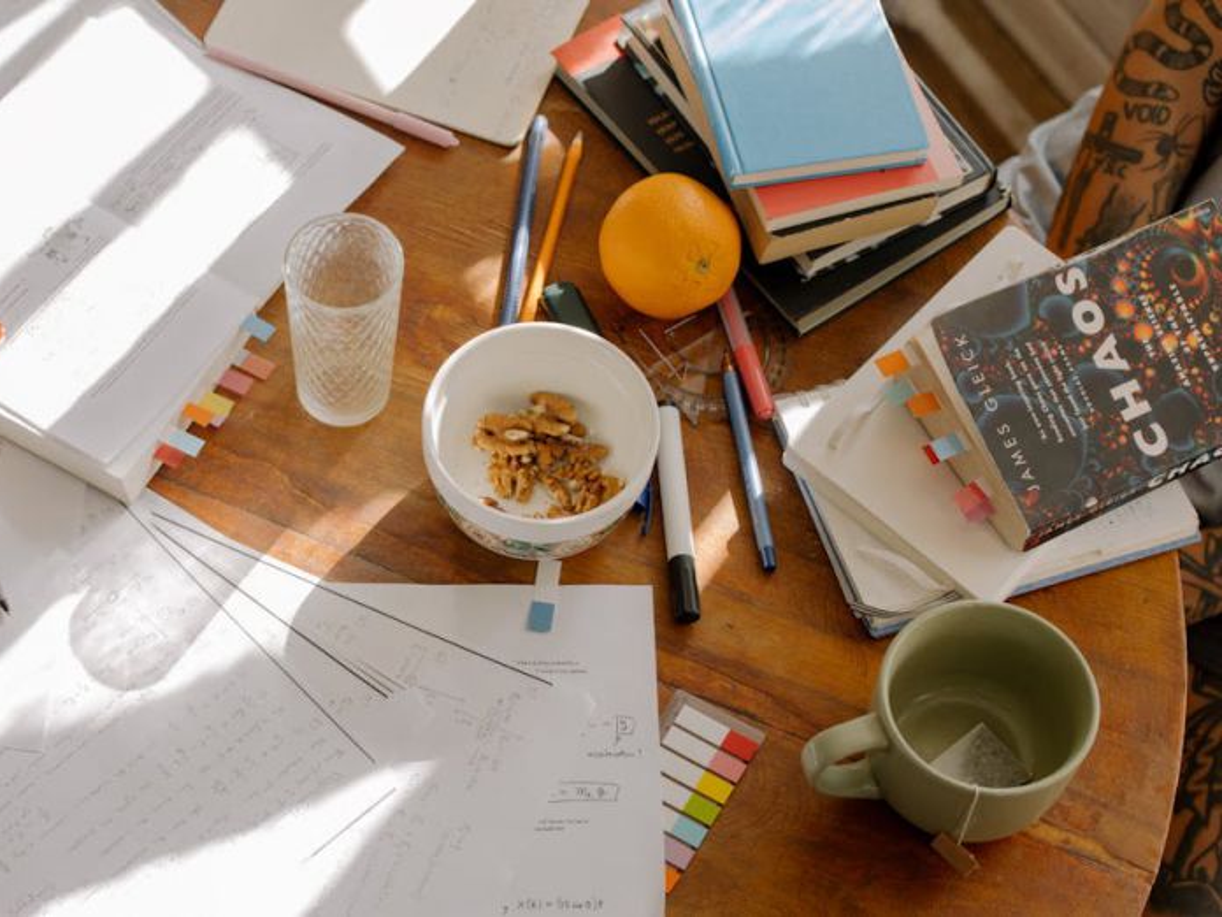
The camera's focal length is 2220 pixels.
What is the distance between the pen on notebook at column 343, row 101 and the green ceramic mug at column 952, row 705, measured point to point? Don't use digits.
forty-five centimetres

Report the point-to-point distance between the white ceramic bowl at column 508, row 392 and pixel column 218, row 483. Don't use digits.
fifteen centimetres

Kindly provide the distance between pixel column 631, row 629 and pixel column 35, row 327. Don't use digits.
thirty-three centimetres

